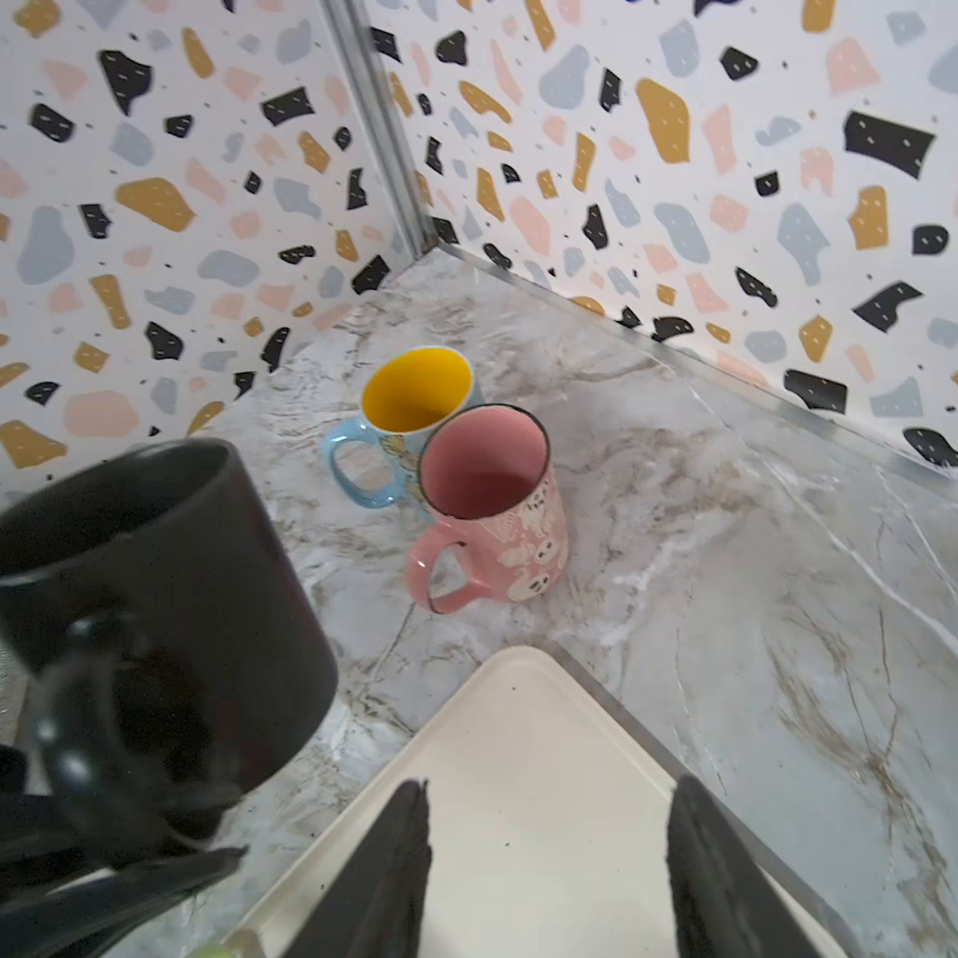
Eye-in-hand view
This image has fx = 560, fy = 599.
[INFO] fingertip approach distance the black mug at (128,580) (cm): 6.5
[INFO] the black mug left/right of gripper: left
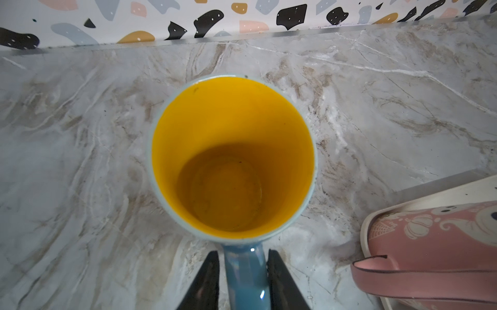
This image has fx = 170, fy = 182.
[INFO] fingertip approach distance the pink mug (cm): 2.3
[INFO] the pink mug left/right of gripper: right
